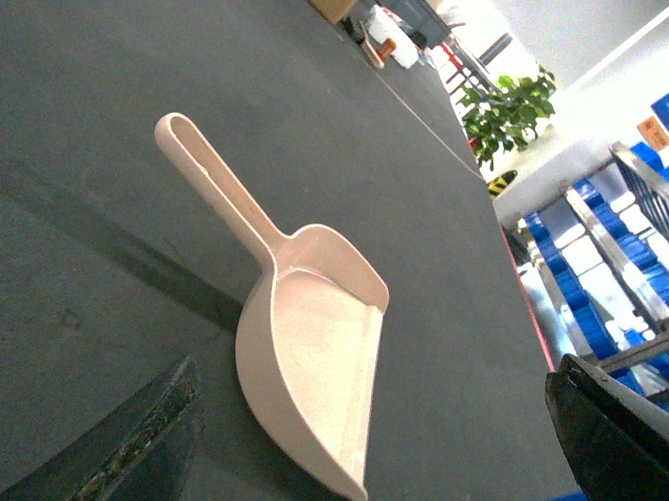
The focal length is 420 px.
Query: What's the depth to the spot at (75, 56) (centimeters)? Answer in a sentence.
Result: It's 39.3 cm away.
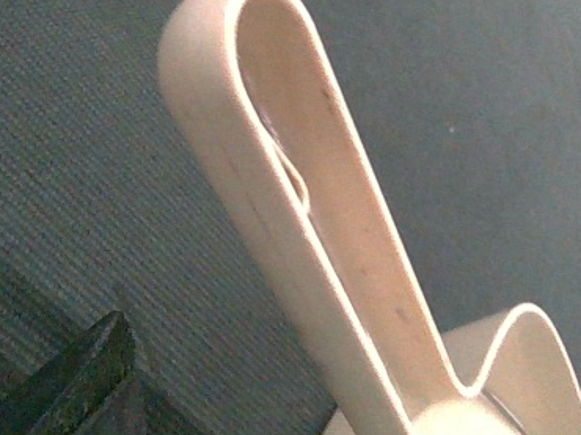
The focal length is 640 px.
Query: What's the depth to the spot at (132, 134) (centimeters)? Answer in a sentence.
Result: It's 19.2 cm away.
